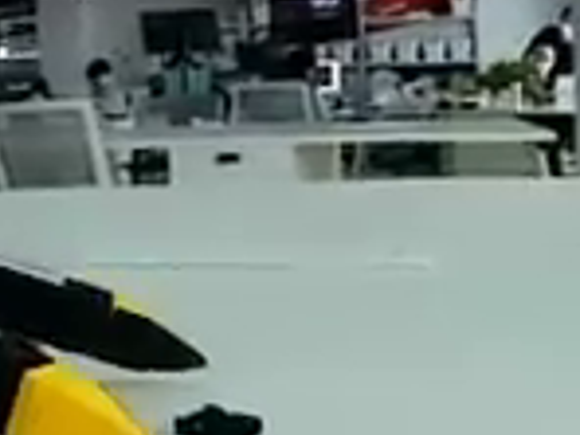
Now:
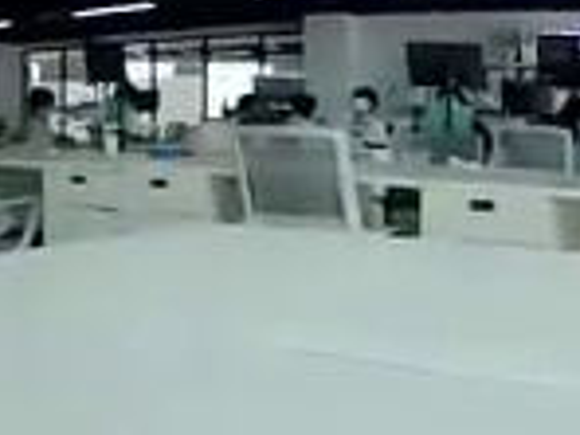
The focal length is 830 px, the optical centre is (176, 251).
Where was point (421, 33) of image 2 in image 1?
[154, 3]
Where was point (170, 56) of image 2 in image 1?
out of view
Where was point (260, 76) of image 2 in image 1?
out of view
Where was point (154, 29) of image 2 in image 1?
out of view
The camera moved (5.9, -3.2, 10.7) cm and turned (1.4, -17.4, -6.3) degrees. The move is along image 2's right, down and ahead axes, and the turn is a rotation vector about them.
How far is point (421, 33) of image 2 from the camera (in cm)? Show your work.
Match in image 1: (154, 3)
Lens distortion: too large to triangulate
Depth ≈ 463.6 cm
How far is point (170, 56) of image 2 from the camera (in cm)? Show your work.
Match in image 1: out of view, so can't triangulate
Depth ≈ 503.6 cm
